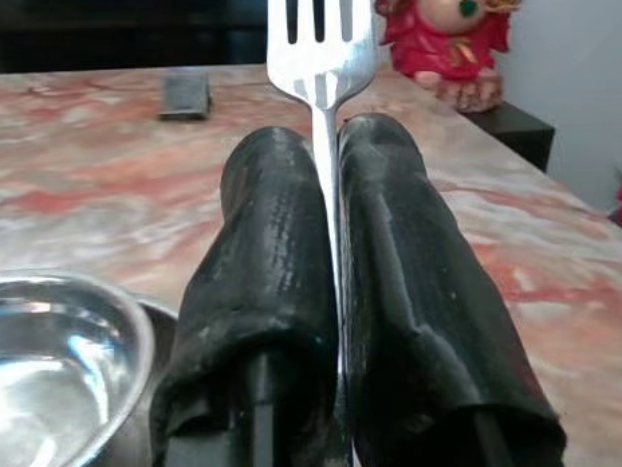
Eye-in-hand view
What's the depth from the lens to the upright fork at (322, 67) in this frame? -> About 4.3 inches.
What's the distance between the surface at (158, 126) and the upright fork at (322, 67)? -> About 22.7 inches.
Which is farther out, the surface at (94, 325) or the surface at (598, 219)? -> The surface at (598, 219).
